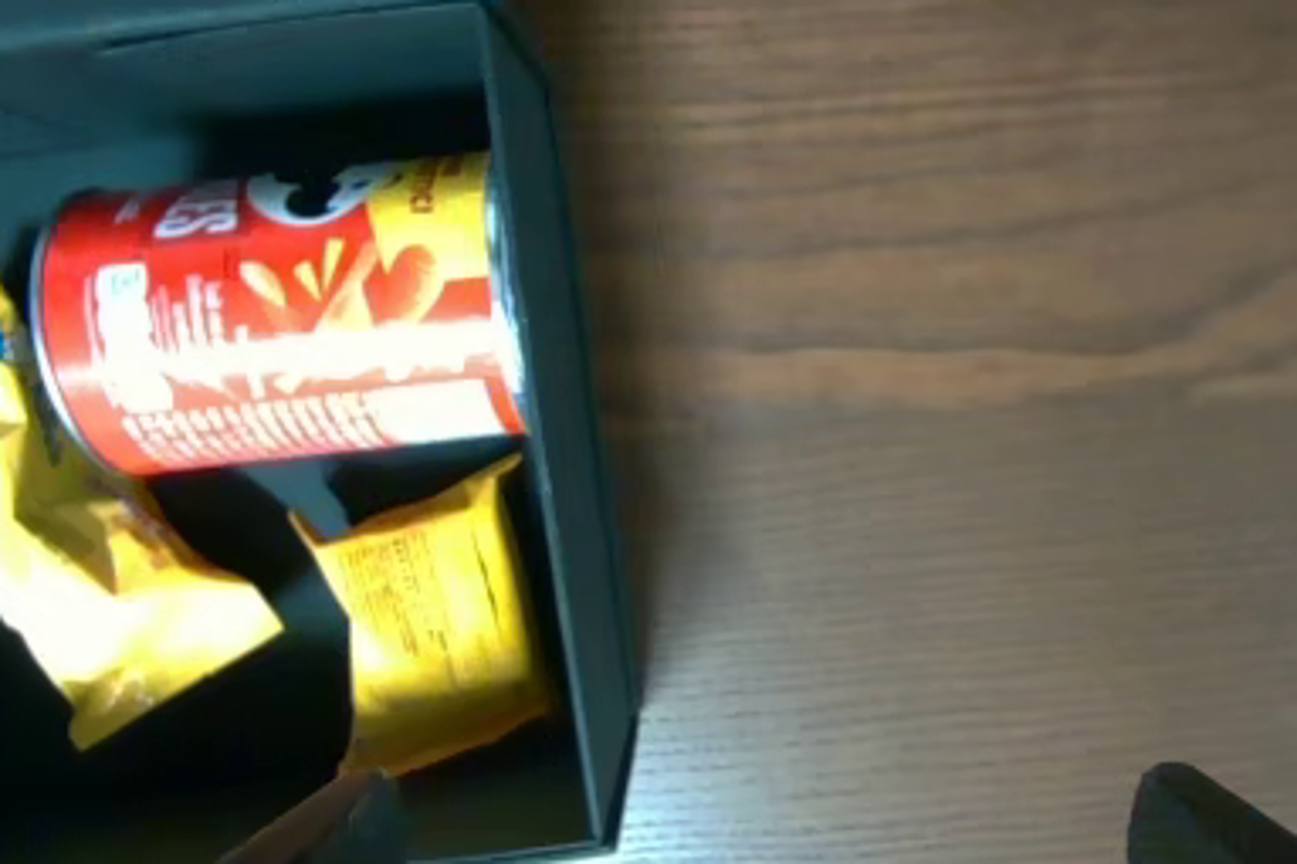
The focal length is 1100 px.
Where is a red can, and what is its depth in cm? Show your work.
Position in the image: (269, 313)
Endpoints: (33, 343), (501, 292)
Size in the image = √((501 - 33)² + (343 - 292)²) = 471 px
Real size ≈ 9.9 cm
Distance = focal length · real size / size in the image = 1100 · 9.9 / 471 = 23.1 cm
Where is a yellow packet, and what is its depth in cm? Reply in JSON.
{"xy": [133, 618], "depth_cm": 26.8}
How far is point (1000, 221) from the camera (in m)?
0.30
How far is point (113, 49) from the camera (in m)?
0.22
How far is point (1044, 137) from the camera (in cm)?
30.3
